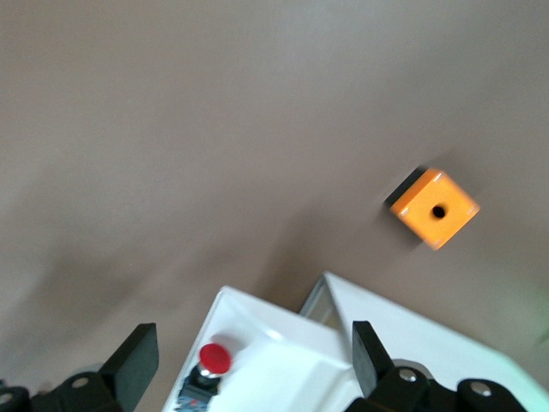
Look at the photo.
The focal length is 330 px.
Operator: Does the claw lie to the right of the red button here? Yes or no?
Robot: yes
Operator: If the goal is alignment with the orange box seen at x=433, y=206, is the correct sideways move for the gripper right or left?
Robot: right
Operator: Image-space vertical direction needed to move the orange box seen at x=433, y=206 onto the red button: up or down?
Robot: down
